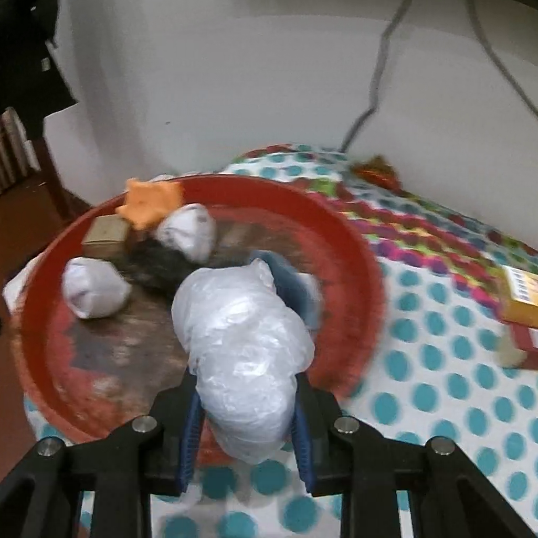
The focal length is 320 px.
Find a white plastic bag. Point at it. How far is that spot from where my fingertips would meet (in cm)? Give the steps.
Where the fingertips would meet: at (246, 364), depth ~ 12.9 cm
White plastic bag: at (248, 346), depth ~ 9.6 cm
Ahead = object depth - fingertip depth = 9.6 - 12.9 = -3.3 cm
Right of the fingertips ~ 0.0 cm
Down from the fingertips ~ -1.5 cm
Total distance = sqrt(ahead**2 + right**2 + down**2) = sqrt((-3.3)**2 + 0.0**2 + (-1.5)**2) = 3.6 cm
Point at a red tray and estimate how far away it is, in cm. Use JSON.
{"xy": [335, 253], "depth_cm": 31.8}
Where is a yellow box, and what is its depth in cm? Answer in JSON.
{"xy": [519, 301], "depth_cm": 22.2}
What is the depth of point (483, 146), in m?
0.30
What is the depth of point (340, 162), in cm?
43.1
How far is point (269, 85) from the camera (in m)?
0.47
